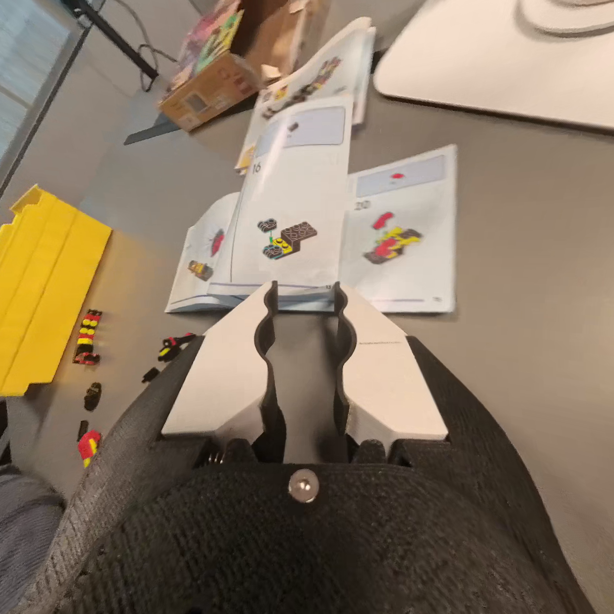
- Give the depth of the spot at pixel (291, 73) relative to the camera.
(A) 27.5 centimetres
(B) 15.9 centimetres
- (A)
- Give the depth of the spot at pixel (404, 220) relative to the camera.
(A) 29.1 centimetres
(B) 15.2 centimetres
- (B)
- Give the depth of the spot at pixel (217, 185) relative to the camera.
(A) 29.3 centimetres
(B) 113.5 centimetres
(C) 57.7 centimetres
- (A)
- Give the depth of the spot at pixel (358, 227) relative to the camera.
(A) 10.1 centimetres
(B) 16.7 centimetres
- (B)
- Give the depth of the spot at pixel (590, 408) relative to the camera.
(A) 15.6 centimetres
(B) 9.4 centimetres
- (B)
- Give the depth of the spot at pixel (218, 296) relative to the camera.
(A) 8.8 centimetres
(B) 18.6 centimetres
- (B)
